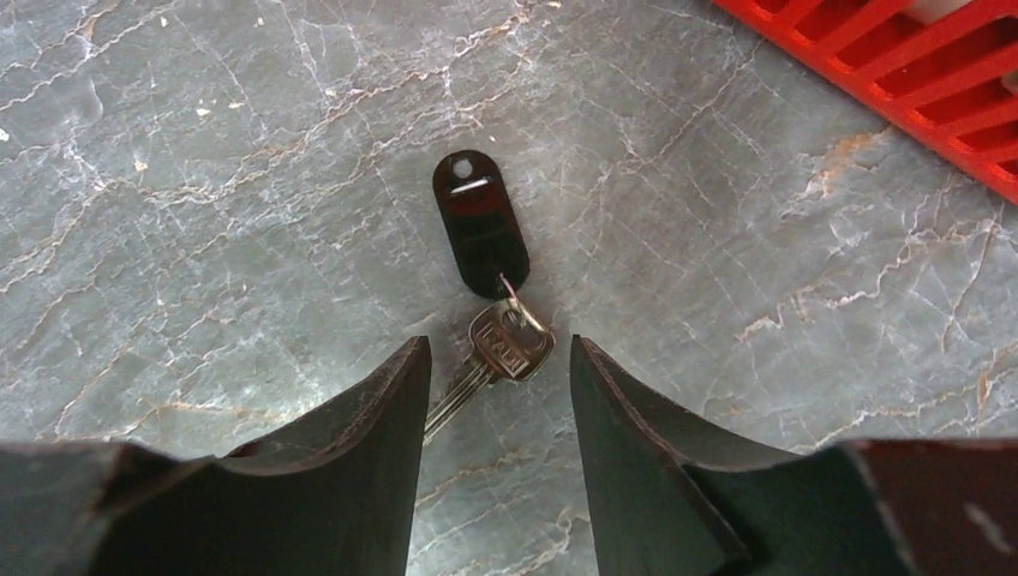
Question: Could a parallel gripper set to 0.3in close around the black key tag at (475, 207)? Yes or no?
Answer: No

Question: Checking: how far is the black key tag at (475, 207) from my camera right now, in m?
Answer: 0.157m

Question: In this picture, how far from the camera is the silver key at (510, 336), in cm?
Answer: 15.9cm

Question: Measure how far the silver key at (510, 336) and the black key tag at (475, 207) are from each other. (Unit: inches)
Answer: 1.6in

